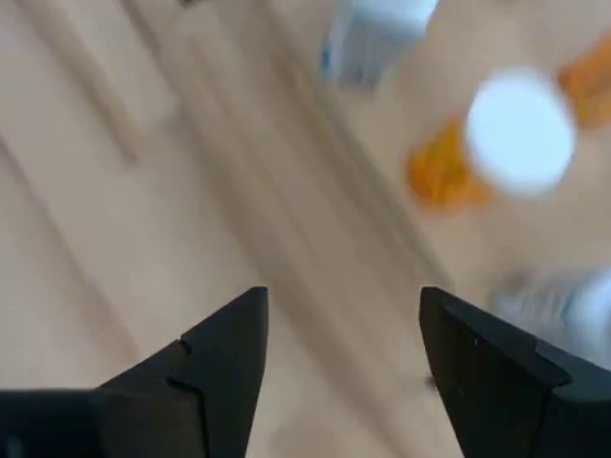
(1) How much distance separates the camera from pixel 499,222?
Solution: I'd say 22.1 centimeters.
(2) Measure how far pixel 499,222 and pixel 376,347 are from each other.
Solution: My estimate is 17.2 centimeters.
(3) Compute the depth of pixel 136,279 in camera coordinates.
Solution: Depth: 32.9 centimeters.
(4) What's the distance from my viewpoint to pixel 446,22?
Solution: The depth is 23.3 centimeters.
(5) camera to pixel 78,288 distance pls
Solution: I'd estimate 32.2 centimeters.
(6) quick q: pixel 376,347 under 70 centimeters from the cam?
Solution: Yes
